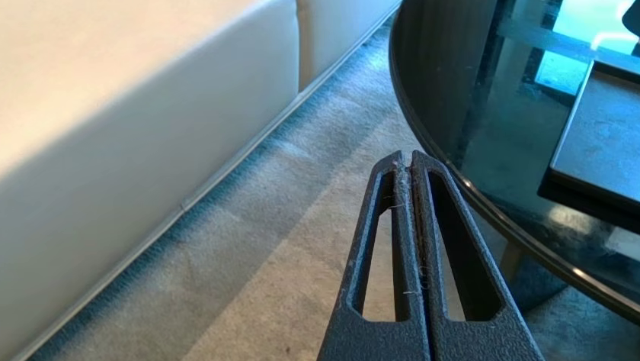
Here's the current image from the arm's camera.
what is distance of pixel (296, 104) to the camera
(in centimeters)

117.2

What's the z-distance of pixel (598, 214) from the camera, in centimeters?

49.1

Pixel (525, 72) — depth, in centimeters?

66.6

Given 130 centimetres, is pixel (72, 183) nearer the camera than that? Reply YES or NO.

YES.

Depth of pixel (561, 38) from the viewer, in centimeters?

72.9

